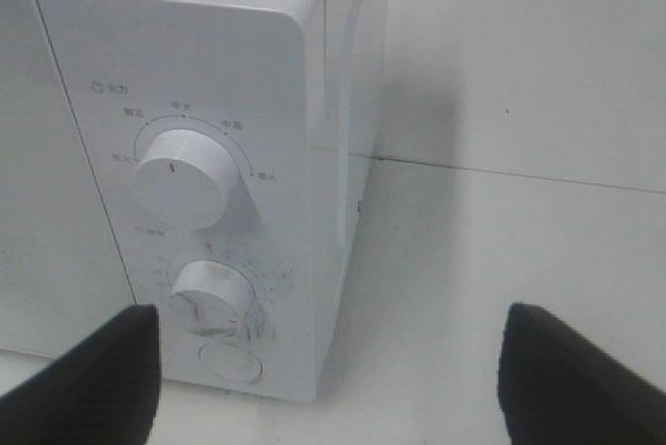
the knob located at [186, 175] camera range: 22.1 centimetres
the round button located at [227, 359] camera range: 32.8 centimetres
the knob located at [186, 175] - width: 3.4 centimetres
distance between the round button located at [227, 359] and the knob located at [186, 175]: 14.5 centimetres
